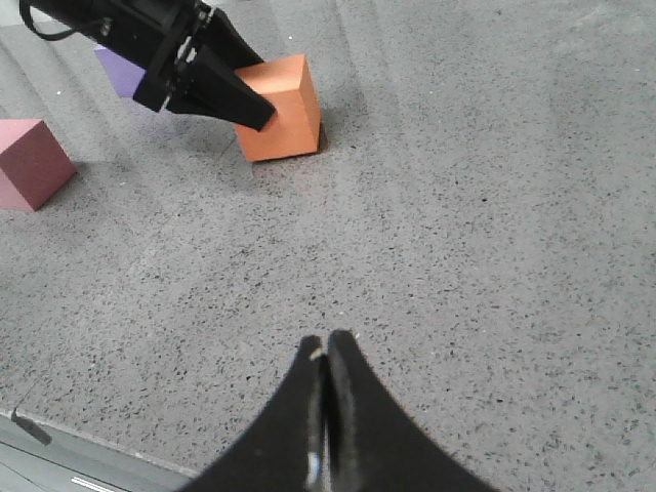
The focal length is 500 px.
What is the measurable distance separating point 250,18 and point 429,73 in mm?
330

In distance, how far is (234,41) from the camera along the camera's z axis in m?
0.425

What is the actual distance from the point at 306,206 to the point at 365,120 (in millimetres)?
117

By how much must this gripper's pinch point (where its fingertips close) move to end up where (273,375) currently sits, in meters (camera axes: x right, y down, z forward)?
(-0.031, 0.046, 0.161)

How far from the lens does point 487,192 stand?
0.346 meters

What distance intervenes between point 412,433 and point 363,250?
0.258m

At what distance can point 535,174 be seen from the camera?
0.348m

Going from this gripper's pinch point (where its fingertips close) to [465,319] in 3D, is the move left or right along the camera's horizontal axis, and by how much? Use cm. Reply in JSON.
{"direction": "right", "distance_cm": 7.4}

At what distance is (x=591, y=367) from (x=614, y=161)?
163 millimetres

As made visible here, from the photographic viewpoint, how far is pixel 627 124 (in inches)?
14.34

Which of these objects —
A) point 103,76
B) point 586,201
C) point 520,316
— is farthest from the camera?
point 103,76

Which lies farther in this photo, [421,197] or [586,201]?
[421,197]

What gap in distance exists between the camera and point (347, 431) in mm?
76

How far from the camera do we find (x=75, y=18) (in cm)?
34.8

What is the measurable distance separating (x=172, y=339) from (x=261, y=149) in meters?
0.186

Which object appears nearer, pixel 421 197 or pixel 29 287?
pixel 421 197

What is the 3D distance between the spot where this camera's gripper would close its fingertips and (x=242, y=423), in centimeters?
16.5

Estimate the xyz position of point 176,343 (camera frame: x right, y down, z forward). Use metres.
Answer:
(-0.090, 0.067, 0.309)

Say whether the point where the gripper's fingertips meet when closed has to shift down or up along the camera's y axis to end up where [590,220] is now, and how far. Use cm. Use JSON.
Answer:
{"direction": "up", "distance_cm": 4.0}

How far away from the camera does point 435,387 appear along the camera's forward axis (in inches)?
9.92

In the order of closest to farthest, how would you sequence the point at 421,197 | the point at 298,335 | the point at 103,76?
the point at 298,335, the point at 421,197, the point at 103,76

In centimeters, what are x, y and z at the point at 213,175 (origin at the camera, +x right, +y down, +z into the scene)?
(-9.6, -5.0, 43.6)

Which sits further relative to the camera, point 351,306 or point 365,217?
point 365,217

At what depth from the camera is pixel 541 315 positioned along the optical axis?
0.268 m

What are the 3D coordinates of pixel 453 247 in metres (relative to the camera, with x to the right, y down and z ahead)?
(0.081, 0.008, 0.316)

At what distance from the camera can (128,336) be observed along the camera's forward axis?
0.322 meters

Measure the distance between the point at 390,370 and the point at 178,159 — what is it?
30.1 cm
